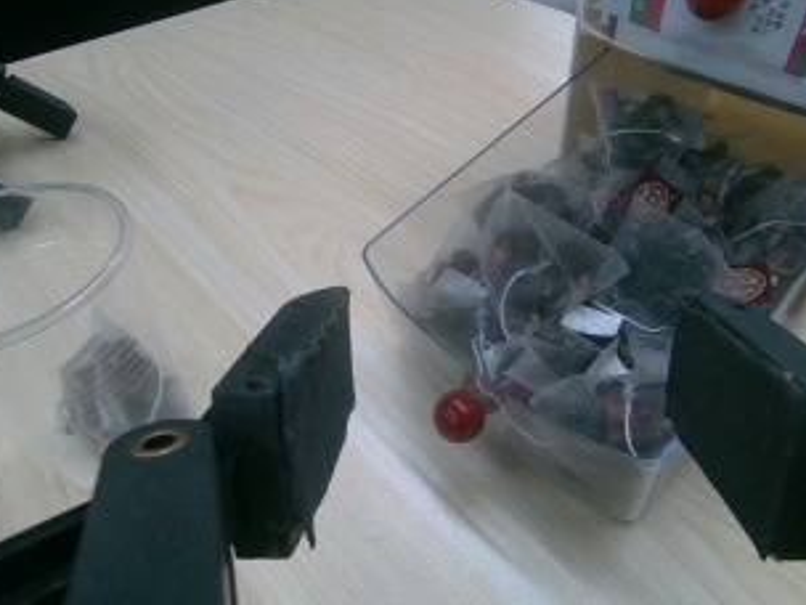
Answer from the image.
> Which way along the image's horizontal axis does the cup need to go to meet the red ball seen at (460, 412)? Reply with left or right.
right
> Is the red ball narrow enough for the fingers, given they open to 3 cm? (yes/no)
yes
